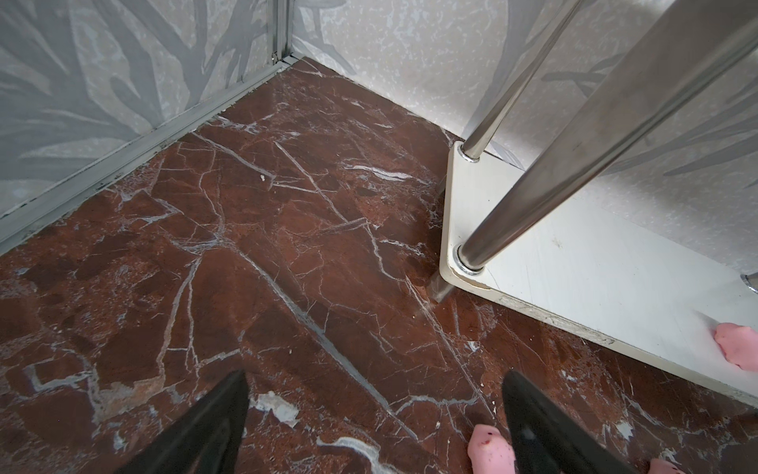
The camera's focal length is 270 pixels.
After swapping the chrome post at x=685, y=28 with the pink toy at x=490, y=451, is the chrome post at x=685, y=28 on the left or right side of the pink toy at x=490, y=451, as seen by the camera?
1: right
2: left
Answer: 2
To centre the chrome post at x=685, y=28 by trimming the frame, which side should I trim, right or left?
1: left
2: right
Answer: 1
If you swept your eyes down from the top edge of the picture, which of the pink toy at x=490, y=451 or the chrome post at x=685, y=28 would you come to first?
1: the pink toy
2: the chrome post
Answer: 2
